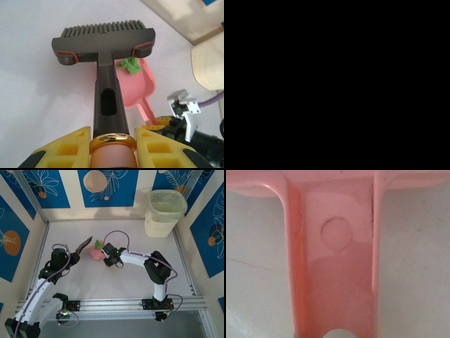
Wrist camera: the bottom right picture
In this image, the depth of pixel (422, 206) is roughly 4.8in.
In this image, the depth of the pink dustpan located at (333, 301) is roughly 2.9in.
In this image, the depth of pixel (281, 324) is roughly 5.0in.
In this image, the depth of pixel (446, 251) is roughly 4.7in.
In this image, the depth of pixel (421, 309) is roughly 4.7in.
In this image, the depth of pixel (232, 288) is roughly 5.1in.
